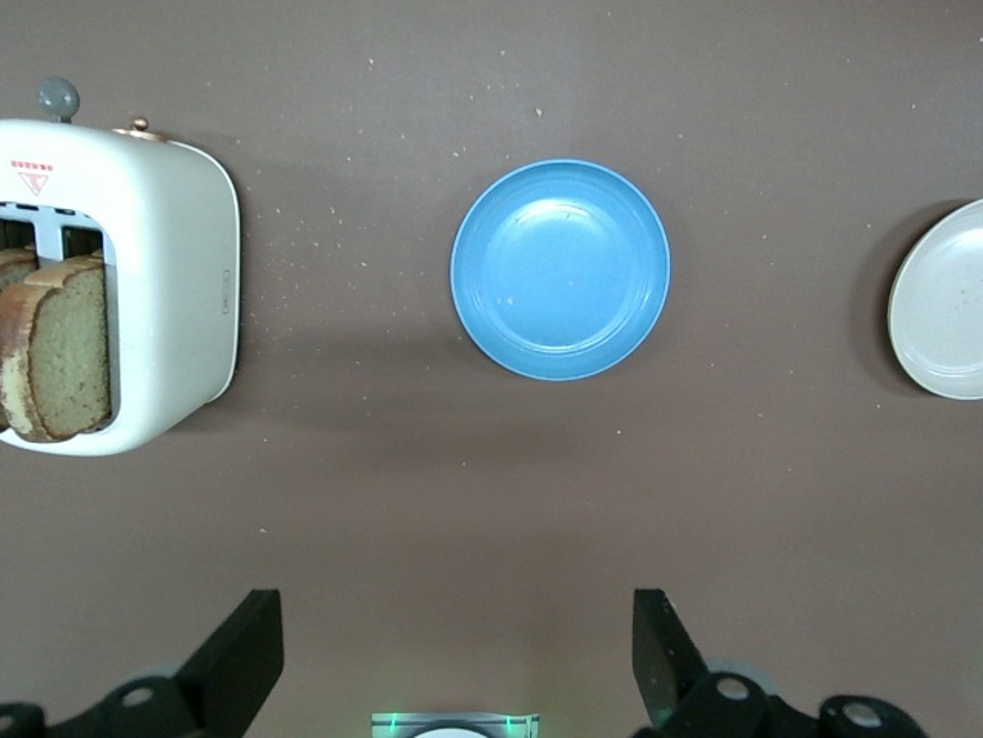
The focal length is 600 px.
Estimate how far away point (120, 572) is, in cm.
61.9
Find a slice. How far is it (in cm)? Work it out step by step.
Position in the image: (52, 314)
Edge pixels: (48, 266), (57, 440)
Size in the image = √((57 - 48)² + (440 - 266)²) = 174 px
Actual size ≈ 10.5 cm
Depth = focal length · actual size / size in the image = 600 · 10.5 / 174 = 36.2 cm
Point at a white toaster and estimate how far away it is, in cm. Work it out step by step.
Position in the image: (142, 196)
Edge pixels: (119, 131), (119, 451)
Size in the image = 451 - 131 = 320 px
Actual size ≈ 21.8 cm
Depth = focal length · actual size / size in the image = 600 · 21.8 / 320 = 40.9 cm
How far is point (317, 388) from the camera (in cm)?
57.8
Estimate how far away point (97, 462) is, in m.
0.585
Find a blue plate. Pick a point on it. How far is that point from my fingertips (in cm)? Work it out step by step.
Where the fingertips would meet: at (459, 600), depth ≈ 16.4 cm
Blue plate: at (561, 249), depth ≈ 54.8 cm
Forward = object depth - fingertip depth = 54.8 - 16.4 = 38.4 cm
Right of the fingertips ≈ 6.9 cm
Down from the fingertips ≈ -17.8 cm
Straight-line distance = √(forward² + right² + down²) = √(38.4² + 6.9² + (-17.8)²) = 42.9 cm
